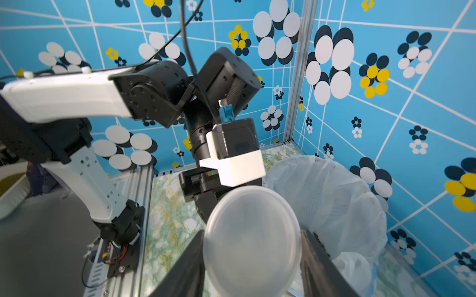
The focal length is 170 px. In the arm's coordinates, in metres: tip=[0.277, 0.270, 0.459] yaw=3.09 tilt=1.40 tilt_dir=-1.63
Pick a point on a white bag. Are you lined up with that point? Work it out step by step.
White bag: at (336, 206)
Spot straight below the gripper: (248, 239)
Offset right in the picture ≈ 0.237 m
Offset up in the picture ≈ 0.212 m
Picture right, in the arm's axes = (cos(yaw), sin(yaw)) = (cos(3.09), sin(3.09)) = (-0.999, 0.052)
Picture up, in the arm's axes = (-sin(yaw), cos(yaw)) = (-0.052, -0.999)
Move = offset right × picture right + offset up × picture up = 0.237 × (-0.999, 0.052) + 0.212 × (-0.052, -0.999) = (-0.248, -0.199) m
Target = tip + move = (0.277, 0.270) + (-0.248, -0.199) = (0.029, 0.071) m
Length of the move = √((-0.248)² + (-0.199)²) = 0.318 m
Lined up (within 0.02 m)? 0.318 ≥ 0.02, so no
